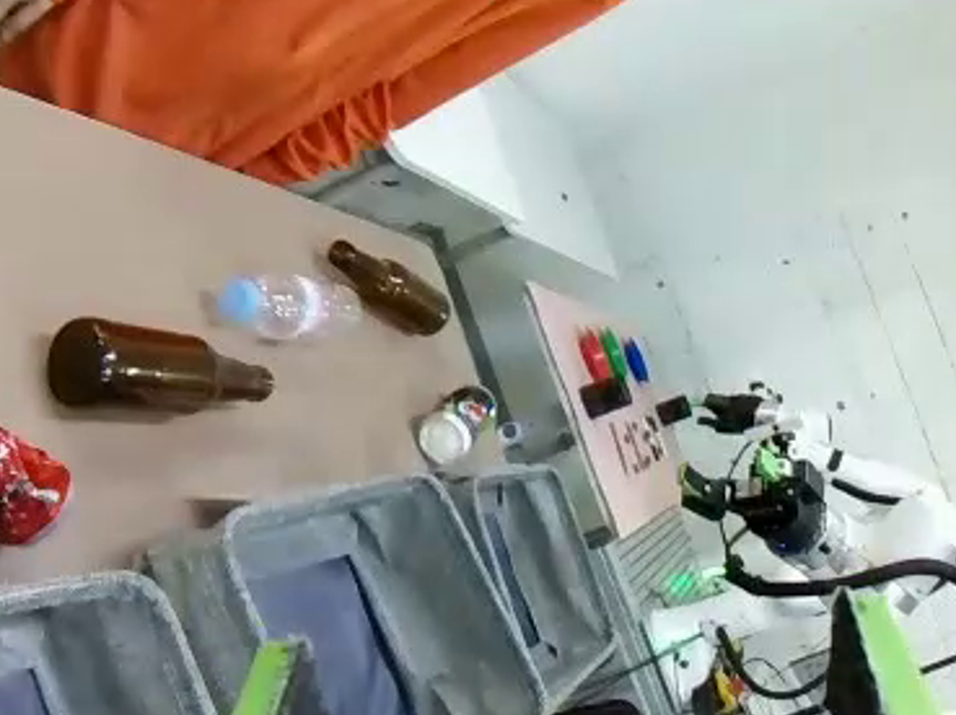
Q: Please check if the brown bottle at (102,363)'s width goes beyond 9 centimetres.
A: no
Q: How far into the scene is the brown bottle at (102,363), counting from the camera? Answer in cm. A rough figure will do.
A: approx. 49 centimetres
